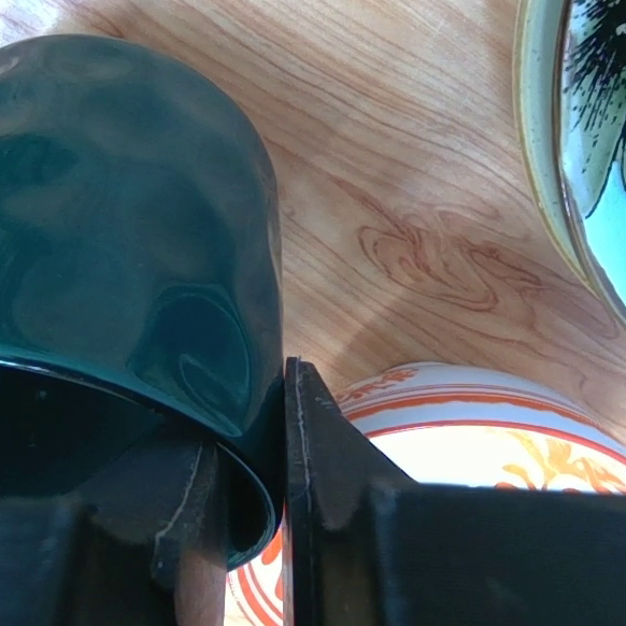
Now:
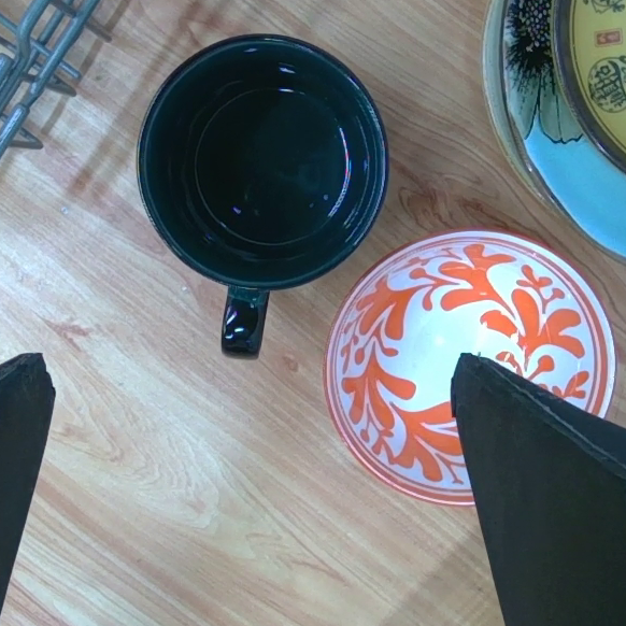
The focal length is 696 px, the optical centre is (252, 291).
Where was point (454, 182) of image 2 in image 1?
[453, 217]
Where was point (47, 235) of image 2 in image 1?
out of view
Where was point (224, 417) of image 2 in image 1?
hidden
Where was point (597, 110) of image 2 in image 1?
out of view
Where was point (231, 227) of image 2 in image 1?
hidden
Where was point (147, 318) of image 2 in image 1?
hidden
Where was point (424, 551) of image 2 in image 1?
hidden
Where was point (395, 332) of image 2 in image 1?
hidden
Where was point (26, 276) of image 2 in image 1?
out of view
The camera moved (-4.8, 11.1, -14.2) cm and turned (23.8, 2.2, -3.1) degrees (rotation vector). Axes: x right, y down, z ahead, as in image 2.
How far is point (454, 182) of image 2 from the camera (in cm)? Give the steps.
Same point in image 1: (453, 217)
Lens distortion: small
Corrected for the turn = (453, 217) rotated by (-23.8, -2.2, 3.1) degrees = (428, 524)
Parallax in y = 524 - 182 = 342 px
Pixels from centre = 524 - 291 = 233 px
Depth = (focal length * move down - pixels from centre * move ahead) / parallax = (696 * 11.1 - 233 * (-14.2)) / 342 = (7725.6 - (-3308.6)) / 342 = 11034.2 / 342 = 32.3 cm
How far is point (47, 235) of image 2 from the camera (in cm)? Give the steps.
Same point in image 1: out of view, so can't triangulate
Estimated depth ≈ 34.1 cm
